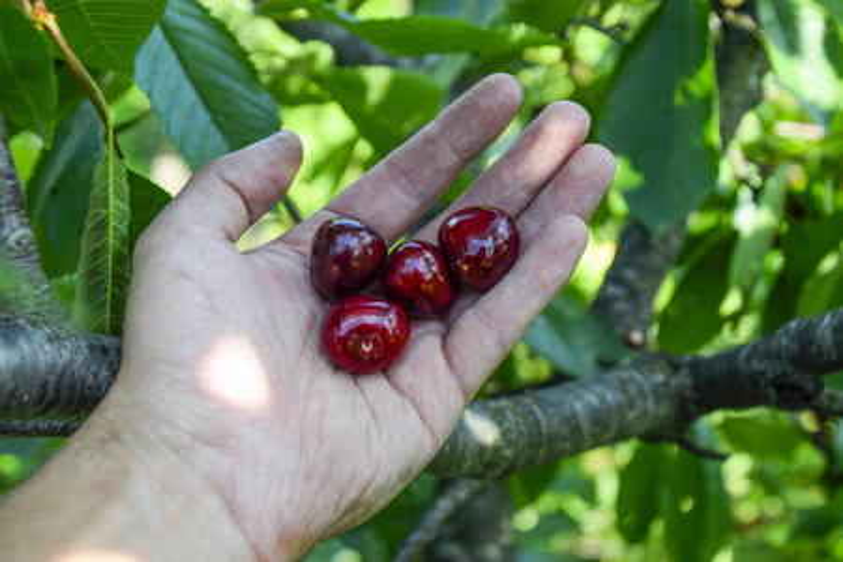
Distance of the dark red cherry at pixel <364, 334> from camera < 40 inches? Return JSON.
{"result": true}

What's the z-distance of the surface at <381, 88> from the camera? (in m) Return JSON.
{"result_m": 0.475}

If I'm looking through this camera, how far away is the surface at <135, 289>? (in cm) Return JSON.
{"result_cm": 37.2}

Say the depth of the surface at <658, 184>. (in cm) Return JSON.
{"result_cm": 45.5}

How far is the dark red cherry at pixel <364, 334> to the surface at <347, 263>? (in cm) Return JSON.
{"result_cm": 3.3}

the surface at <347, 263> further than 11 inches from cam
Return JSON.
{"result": true}

